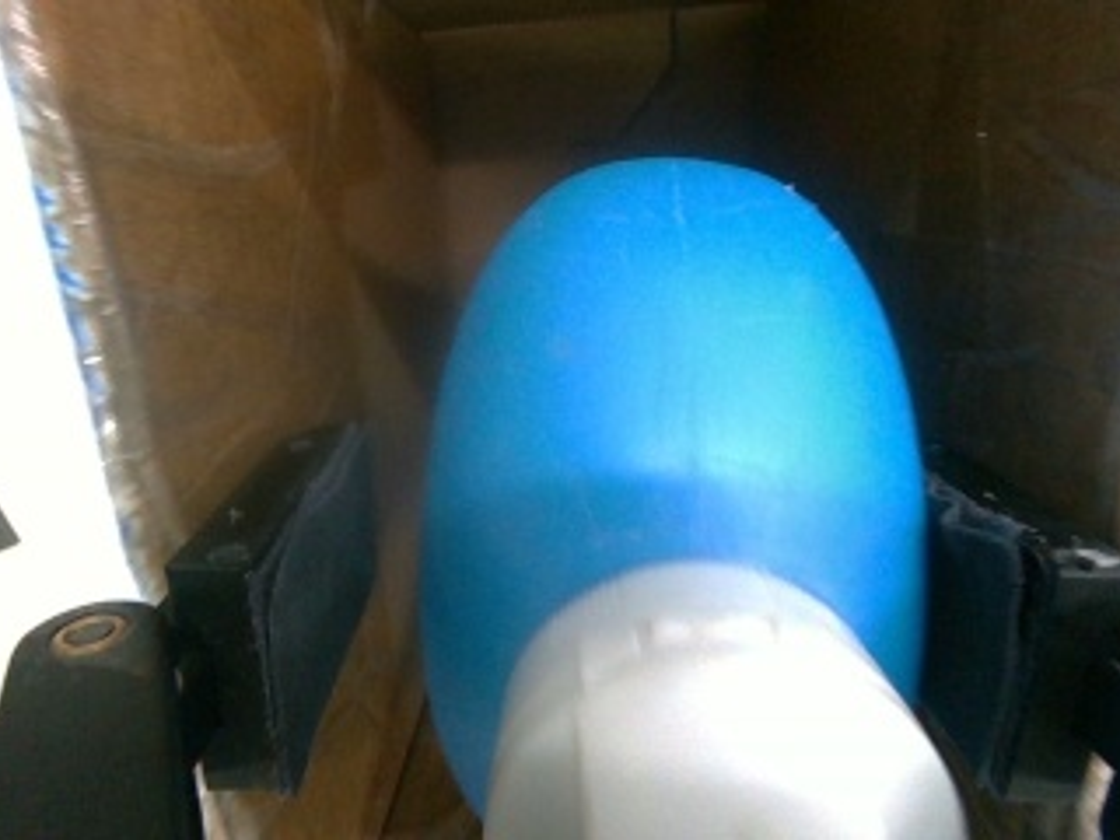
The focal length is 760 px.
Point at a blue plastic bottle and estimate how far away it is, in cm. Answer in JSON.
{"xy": [673, 425], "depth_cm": 7.2}
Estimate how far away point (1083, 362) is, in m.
0.077
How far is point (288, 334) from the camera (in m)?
0.108
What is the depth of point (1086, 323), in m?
0.076
